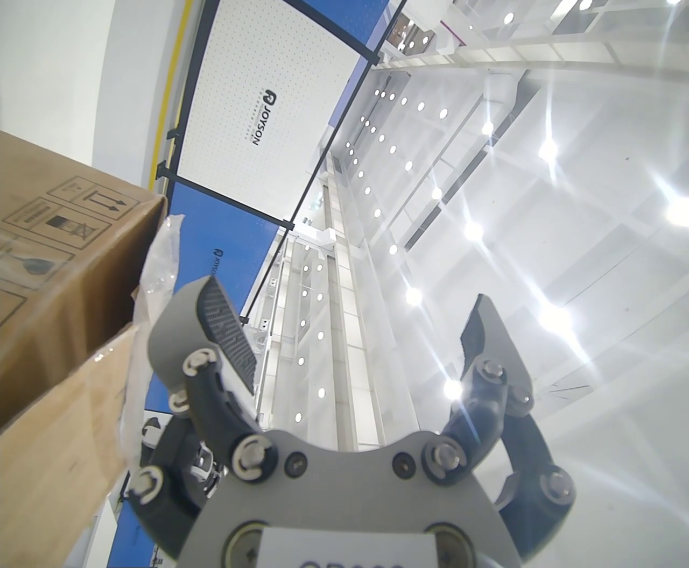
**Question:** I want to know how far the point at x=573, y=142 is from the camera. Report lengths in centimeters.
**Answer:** 517.7

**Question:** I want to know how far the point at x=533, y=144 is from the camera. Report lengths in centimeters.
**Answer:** 589.3

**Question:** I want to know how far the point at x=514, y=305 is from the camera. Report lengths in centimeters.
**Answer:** 548.5

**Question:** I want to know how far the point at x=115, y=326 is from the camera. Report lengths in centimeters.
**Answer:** 19.3

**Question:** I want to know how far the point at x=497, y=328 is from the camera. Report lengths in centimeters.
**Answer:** 10.0

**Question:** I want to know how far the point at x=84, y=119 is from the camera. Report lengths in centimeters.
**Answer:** 29.3

